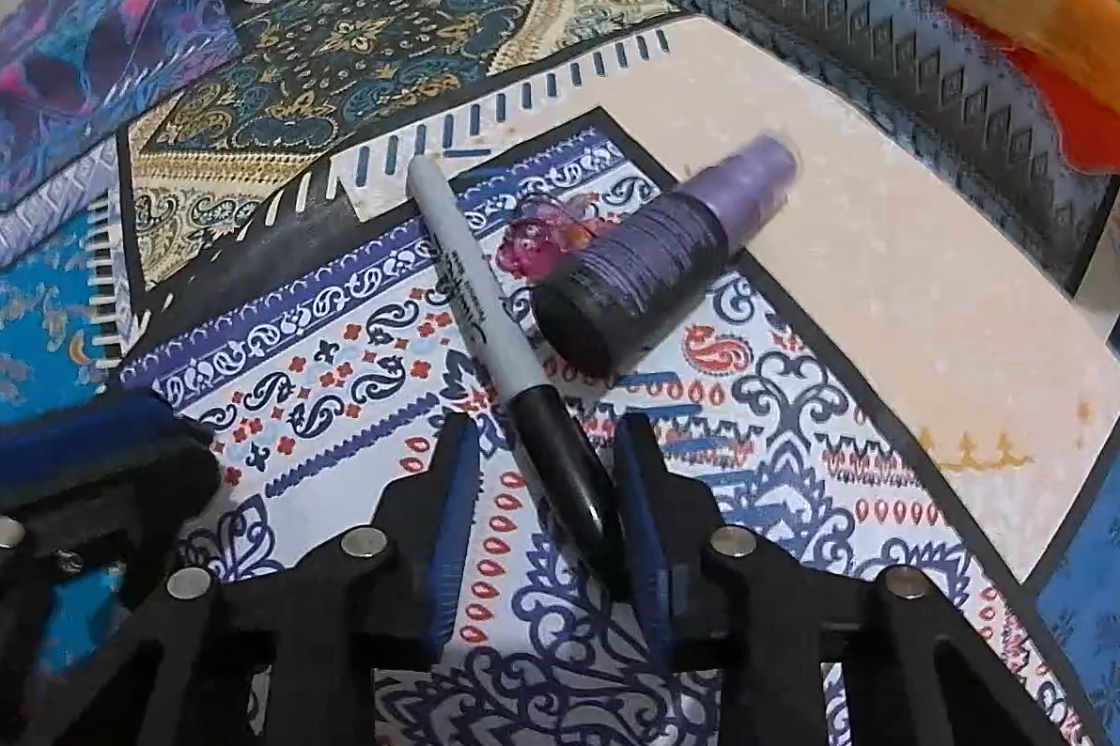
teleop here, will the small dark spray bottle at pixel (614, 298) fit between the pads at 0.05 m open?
yes
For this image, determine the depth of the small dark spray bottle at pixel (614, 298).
I'd say 126 mm.
